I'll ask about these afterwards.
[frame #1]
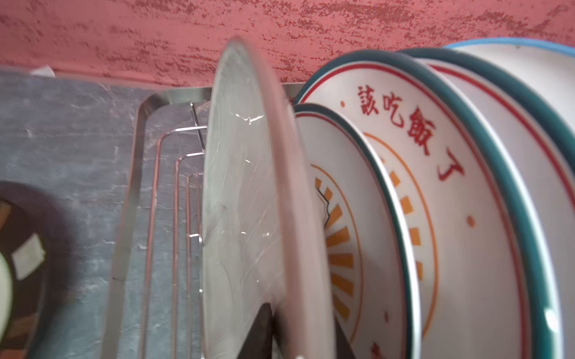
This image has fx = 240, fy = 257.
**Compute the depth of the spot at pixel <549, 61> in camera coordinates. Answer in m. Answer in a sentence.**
That's 0.101 metres.

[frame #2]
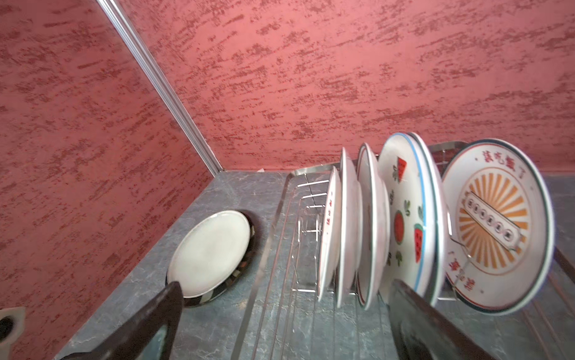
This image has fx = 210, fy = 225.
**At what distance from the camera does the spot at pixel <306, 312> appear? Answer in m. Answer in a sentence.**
It's roughly 0.343 metres from the lens.

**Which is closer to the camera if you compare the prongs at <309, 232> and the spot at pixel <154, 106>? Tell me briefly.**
The prongs at <309, 232>.

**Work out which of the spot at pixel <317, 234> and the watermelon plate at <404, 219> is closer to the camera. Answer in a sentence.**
The watermelon plate at <404, 219> is closest.

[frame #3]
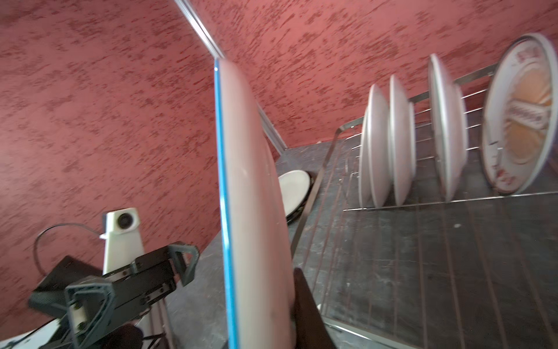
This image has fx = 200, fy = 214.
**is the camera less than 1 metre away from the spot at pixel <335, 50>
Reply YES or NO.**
YES.

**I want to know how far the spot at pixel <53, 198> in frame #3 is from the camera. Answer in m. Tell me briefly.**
0.533 metres, roughly.

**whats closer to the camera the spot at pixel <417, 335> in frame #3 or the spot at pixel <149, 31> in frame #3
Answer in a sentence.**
It's the spot at pixel <417, 335> in frame #3.

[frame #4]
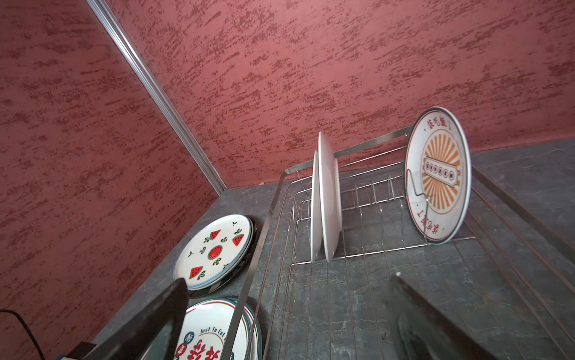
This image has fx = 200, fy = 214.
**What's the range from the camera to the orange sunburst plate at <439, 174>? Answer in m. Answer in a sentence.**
I'd estimate 0.288 metres.

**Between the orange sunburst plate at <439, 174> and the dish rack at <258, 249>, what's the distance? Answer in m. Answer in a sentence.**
I'd say 0.287 metres.

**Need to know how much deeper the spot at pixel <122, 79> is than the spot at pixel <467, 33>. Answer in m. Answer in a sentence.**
The gap is 0.305 metres.

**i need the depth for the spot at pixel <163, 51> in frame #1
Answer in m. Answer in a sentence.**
I'd say 0.335 metres.

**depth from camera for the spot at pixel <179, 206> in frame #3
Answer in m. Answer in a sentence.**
I'd estimate 0.718 metres.

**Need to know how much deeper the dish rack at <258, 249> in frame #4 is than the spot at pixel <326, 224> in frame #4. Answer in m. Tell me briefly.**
Close to 0.068 metres.

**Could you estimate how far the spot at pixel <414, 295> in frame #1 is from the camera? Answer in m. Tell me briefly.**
Looks like 0.074 metres.

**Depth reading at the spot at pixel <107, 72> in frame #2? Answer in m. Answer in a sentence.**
It's about 0.553 metres away.

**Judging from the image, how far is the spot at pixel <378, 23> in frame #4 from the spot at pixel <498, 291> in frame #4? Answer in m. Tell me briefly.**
Estimated: 0.436 metres.

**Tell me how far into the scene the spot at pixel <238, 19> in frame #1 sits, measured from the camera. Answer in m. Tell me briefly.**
About 0.293 metres from the camera.

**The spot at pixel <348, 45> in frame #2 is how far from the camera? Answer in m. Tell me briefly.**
Roughly 0.379 metres.

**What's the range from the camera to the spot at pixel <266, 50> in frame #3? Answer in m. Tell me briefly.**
Somewhere near 0.671 metres.

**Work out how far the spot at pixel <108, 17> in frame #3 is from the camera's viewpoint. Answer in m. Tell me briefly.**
Depth: 0.616 metres.

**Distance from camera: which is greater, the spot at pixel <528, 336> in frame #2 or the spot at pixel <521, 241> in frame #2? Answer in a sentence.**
The spot at pixel <528, 336> in frame #2 is the farther one.

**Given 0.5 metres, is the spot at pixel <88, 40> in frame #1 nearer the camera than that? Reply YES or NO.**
YES.

